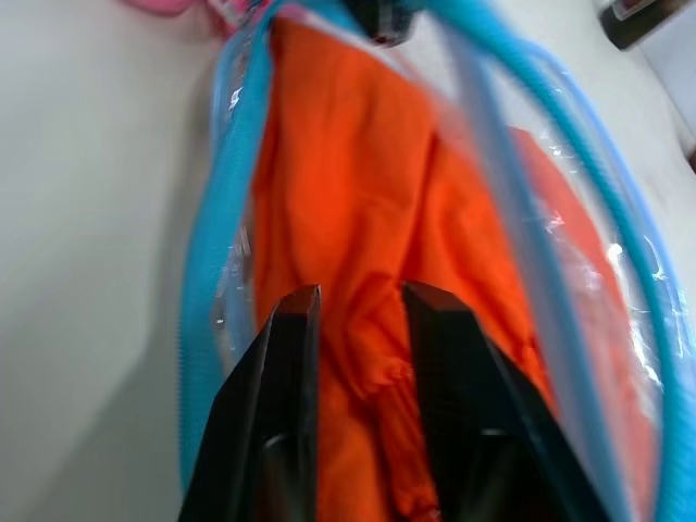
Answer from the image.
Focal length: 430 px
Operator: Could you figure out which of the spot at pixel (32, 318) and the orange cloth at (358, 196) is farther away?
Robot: orange cloth at (358, 196)
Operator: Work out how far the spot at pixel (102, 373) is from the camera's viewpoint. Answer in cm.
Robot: 11.0
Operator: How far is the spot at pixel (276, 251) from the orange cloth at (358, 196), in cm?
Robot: 3.8
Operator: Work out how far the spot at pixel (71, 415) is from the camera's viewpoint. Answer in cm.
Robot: 10.4
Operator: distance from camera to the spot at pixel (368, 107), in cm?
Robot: 15.7
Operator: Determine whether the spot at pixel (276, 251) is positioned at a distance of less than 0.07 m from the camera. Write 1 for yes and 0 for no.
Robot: 0
